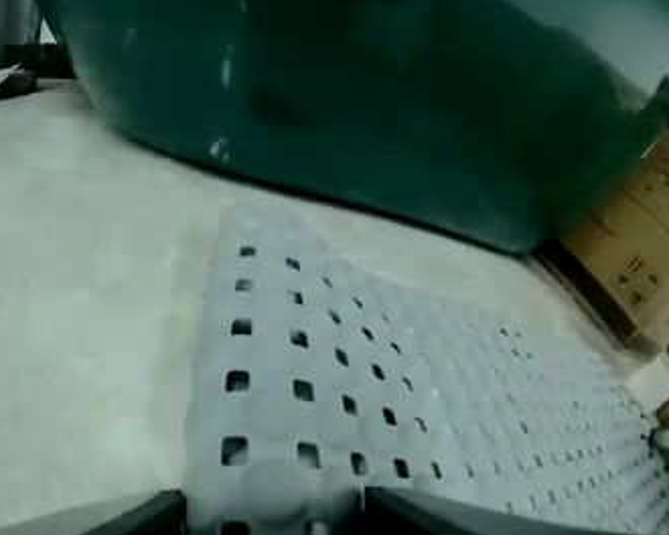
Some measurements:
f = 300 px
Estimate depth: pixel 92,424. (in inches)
Its depth is about 3.6 in.
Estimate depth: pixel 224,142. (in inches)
Its depth is about 11.5 in.
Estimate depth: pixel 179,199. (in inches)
Its depth is about 10.1 in.
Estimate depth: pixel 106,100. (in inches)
Its depth is about 10.5 in.
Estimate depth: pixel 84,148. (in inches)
Its depth is about 10.7 in.
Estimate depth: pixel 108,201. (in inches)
Its depth is about 8.5 in.
